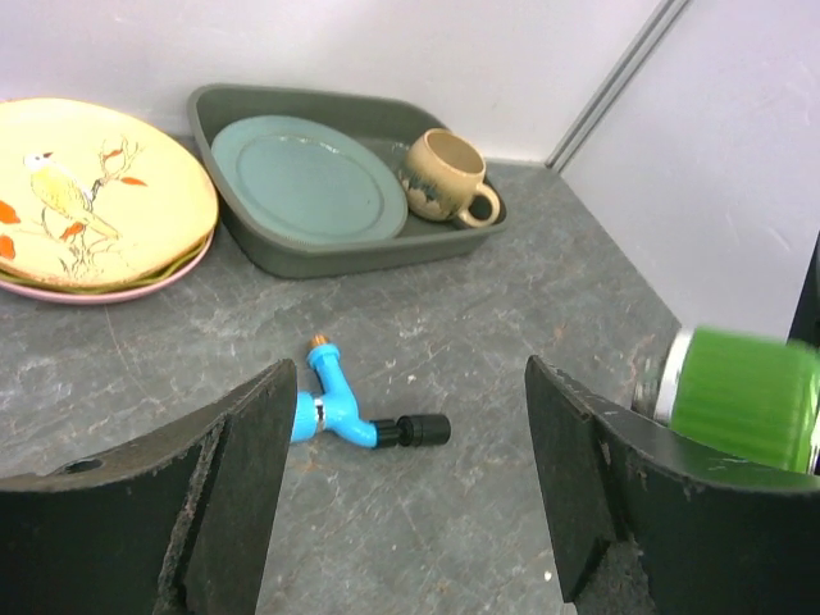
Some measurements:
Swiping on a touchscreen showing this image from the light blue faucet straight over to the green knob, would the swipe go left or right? right
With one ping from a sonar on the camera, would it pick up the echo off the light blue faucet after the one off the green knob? yes
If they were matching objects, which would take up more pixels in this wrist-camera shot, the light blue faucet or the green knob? the green knob
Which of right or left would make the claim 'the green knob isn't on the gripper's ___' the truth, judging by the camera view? left
